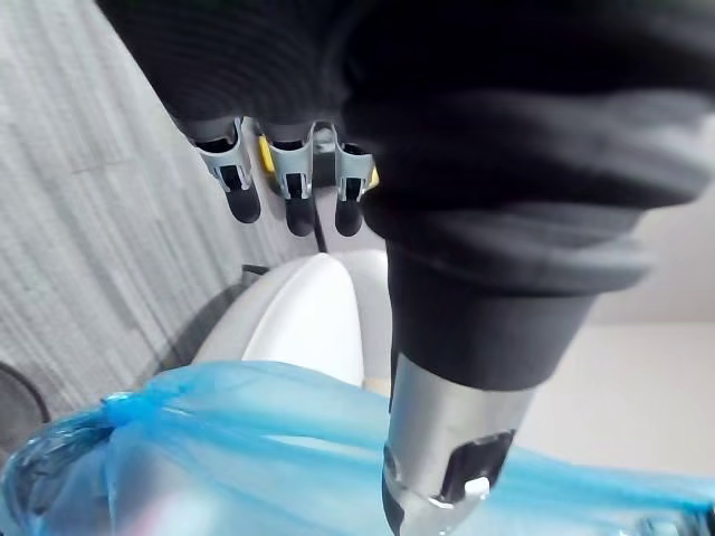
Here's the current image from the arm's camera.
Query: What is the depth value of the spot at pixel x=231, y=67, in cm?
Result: 6cm
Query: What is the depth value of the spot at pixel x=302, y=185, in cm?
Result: 17cm
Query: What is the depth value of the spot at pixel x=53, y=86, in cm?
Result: 58cm
